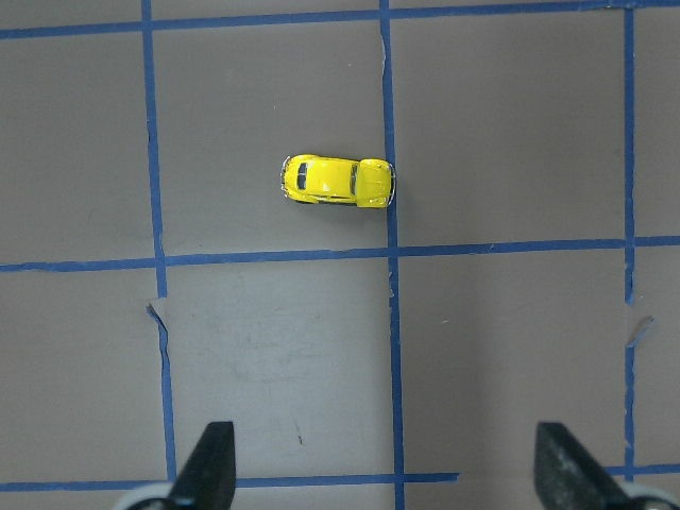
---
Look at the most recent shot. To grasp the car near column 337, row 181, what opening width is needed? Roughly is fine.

Roughly 42 mm.

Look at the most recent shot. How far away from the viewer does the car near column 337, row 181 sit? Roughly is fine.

The depth is 463 mm.

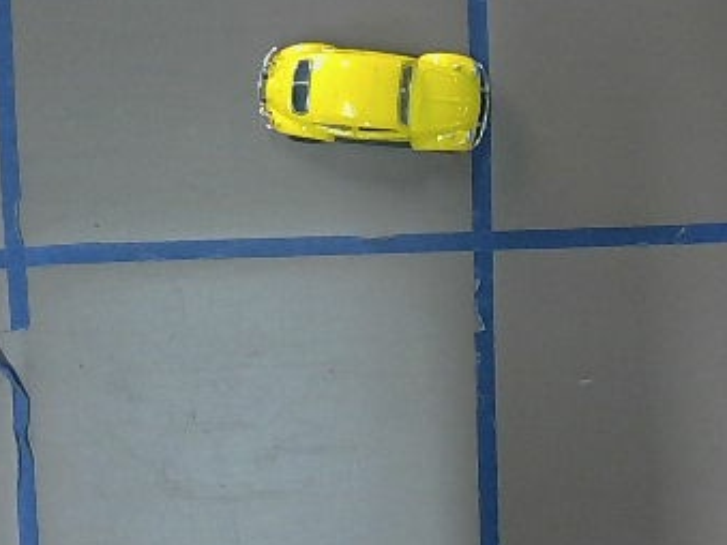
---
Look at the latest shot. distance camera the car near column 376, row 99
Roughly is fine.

Depth: 465 mm.

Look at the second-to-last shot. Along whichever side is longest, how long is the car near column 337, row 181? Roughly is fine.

Somewhere around 113 mm.

